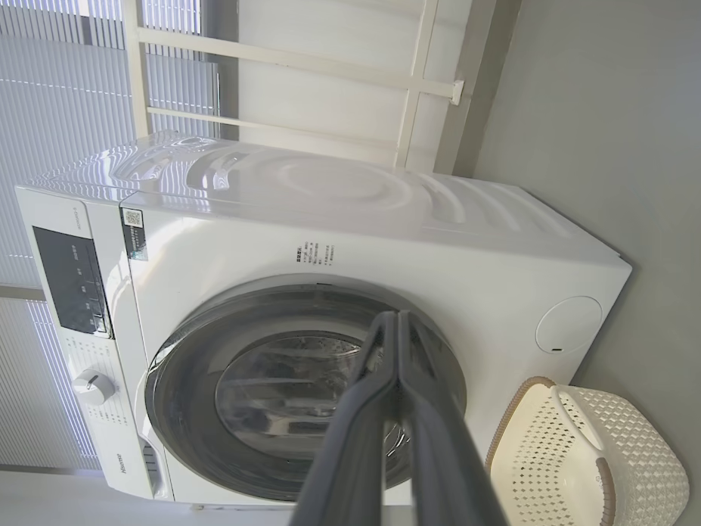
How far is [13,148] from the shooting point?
1.247 metres

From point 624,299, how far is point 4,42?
1684mm

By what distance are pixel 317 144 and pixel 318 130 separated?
44mm

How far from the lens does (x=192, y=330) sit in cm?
43.4

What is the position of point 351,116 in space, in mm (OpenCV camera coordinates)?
(4, -459, 1172)

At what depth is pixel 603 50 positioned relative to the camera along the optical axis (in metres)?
0.605

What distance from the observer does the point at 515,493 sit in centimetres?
56.0

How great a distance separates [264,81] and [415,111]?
0.458m

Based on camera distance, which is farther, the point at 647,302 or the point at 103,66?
the point at 103,66

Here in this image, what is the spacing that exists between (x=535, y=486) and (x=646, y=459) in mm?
254

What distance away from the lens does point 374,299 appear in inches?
16.91

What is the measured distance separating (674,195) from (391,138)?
0.870 metres

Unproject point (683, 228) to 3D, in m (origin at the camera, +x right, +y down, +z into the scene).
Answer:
(0.427, -0.045, 0.435)

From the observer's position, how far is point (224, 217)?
0.421 m

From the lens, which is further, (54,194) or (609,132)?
(609,132)

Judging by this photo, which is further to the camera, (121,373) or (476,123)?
(476,123)

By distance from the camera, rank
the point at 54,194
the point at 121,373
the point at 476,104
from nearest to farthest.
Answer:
the point at 54,194
the point at 121,373
the point at 476,104

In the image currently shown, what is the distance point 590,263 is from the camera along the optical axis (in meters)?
0.474

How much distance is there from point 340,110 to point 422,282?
0.872m

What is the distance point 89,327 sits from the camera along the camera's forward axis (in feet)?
1.539

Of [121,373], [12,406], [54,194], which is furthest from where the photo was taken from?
[12,406]

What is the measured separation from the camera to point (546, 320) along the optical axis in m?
0.497

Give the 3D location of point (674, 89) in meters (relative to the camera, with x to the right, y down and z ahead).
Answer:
(0.440, -0.236, 0.457)
